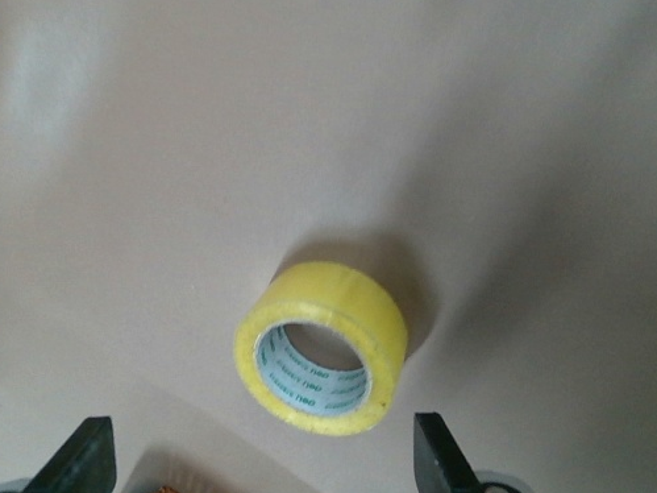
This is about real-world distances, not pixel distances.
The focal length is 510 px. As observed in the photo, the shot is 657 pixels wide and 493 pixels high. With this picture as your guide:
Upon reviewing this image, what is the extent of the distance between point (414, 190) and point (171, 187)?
0.579 feet

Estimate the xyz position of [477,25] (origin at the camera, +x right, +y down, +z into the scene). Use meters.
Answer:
(0.076, -0.113, 0.263)

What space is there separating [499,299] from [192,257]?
0.734ft

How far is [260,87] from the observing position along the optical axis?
0.314 metres

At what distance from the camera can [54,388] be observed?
0.532 metres

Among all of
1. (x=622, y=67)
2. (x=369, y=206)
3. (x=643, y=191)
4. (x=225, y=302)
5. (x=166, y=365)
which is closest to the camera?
(x=622, y=67)

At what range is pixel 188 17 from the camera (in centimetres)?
30.7

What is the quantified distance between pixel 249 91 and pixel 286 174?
0.189 ft

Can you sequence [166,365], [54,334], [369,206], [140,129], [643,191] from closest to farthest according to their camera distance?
1. [643,191]
2. [369,206]
3. [140,129]
4. [166,365]
5. [54,334]

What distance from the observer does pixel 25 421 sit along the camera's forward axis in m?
0.583

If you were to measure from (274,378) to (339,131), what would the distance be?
0.578 ft

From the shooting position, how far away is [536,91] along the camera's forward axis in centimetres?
26.8

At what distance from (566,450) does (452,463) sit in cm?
28.8

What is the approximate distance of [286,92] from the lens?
310mm

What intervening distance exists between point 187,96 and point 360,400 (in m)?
0.229

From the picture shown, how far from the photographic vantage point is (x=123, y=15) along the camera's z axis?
0.319m

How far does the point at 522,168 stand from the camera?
0.288 meters

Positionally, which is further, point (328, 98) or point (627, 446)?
point (627, 446)

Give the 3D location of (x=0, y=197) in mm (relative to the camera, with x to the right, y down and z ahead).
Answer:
(-289, -43, 429)

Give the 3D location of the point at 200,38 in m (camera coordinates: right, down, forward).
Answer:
(-0.080, -0.130, 0.311)

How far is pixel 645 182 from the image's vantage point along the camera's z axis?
272mm

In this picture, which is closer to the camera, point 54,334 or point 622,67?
point 622,67

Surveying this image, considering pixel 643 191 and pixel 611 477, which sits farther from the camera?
pixel 611 477
